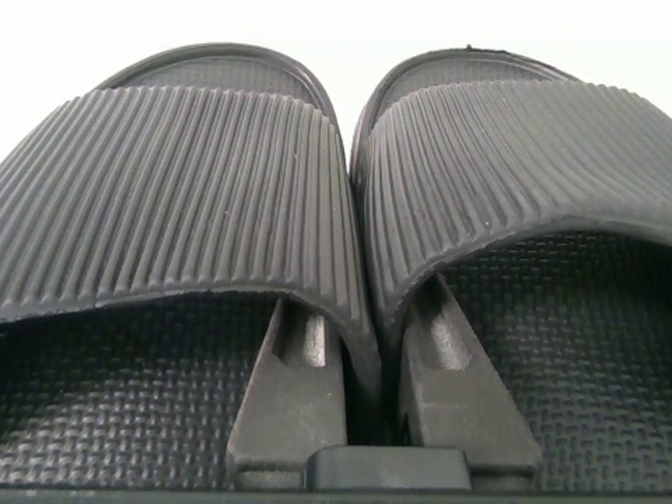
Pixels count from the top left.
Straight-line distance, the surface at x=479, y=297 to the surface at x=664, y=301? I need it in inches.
Approximately 1.6 in
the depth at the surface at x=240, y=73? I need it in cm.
Approximately 13.7 cm
